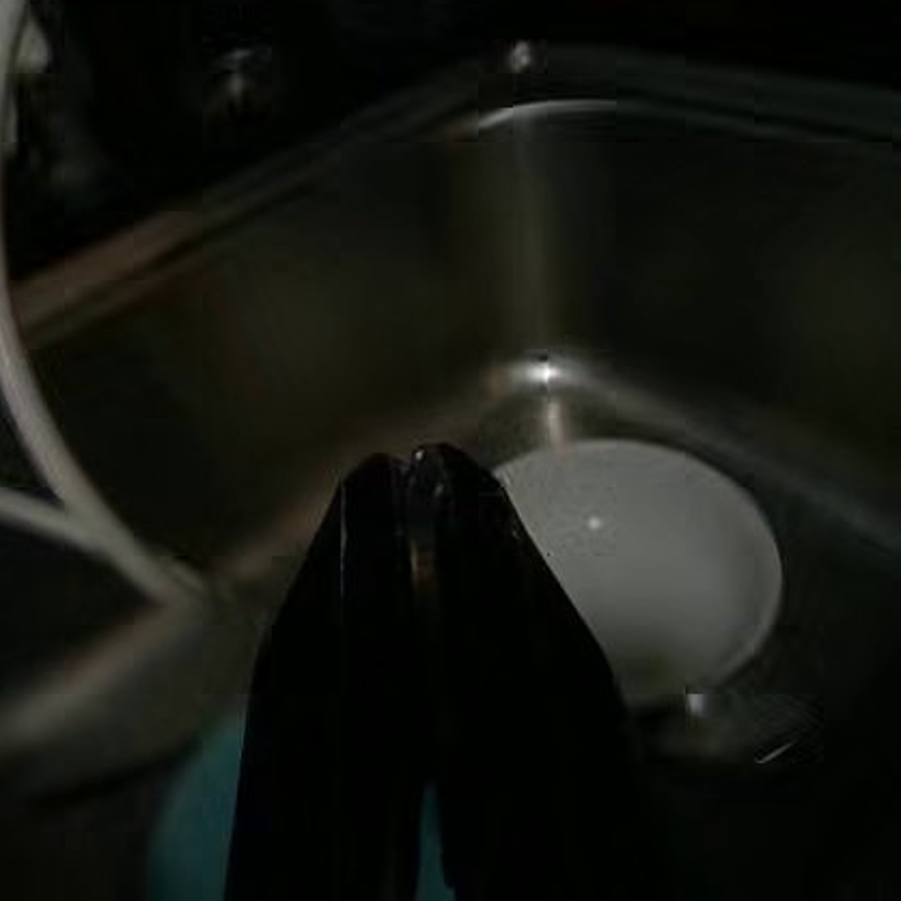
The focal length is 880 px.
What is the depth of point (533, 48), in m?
0.50
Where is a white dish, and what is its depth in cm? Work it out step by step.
Position in the image: (664, 555)
Edges: (597, 440), (732, 671)
Span in pixels = sqrt((732 - 597)^2 + (671 - 440)^2) = 268 px
Real span ≈ 12.9 cm
Distance from the camera = focal length * real span / span in pixels = 880 * 12.9 / 268 = 42.4 cm
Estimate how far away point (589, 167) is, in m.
0.48
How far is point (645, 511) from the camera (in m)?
0.44
